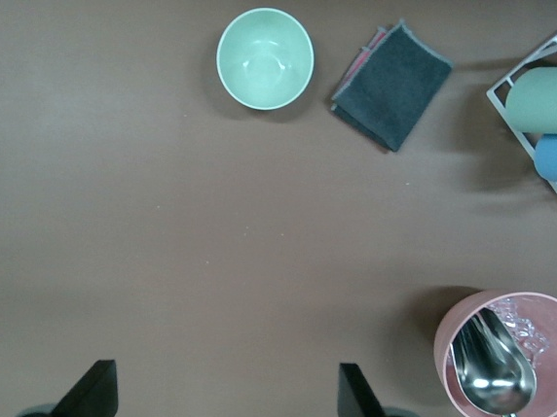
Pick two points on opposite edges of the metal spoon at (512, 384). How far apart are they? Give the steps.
Actual span ≈ 8.7 cm
Endpoints: (479, 408), (533, 370)
Span in pixels = √((533 - 479)² + (408 - 370)²) = 66 px
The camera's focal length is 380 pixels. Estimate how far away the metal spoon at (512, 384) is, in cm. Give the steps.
Distance = focal length · actual span / span in pixels = 380 · 8.7 / 66 = 50.1 cm
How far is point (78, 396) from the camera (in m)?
0.121
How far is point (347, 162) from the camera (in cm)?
53.7
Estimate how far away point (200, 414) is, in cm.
60.0
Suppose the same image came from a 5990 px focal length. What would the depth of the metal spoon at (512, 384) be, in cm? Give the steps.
Distance = focal length · actual span / span in pixels = 5990 · 8.7 / 66 = 789.6 cm
